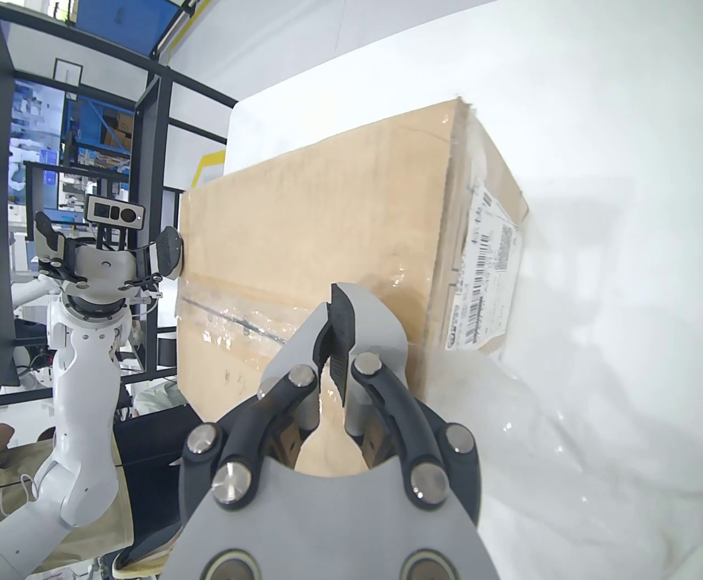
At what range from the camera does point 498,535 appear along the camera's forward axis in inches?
8.98

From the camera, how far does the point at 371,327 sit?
0.304 ft

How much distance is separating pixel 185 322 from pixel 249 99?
479 mm

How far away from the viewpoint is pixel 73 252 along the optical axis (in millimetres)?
266

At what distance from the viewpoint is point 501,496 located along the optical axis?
8.96 inches

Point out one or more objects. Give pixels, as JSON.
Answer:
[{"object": "white shipping label", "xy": [485, 268]}]

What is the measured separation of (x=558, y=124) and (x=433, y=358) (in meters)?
0.22

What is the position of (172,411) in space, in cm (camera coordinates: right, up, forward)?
(-53.3, -37.5, 80.7)

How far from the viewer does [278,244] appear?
0.16 meters

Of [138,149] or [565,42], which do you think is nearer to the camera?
[565,42]

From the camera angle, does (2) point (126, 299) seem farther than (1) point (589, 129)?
Yes

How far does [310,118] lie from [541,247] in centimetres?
36.1

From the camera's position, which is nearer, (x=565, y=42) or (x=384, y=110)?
(x=565, y=42)

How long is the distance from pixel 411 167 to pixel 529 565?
0.34 metres

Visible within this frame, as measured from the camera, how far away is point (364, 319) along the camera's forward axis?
0.09 meters

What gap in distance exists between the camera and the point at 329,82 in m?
0.36

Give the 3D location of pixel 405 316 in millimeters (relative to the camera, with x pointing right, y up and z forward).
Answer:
(25, -11, 111)

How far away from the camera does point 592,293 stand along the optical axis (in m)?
0.18
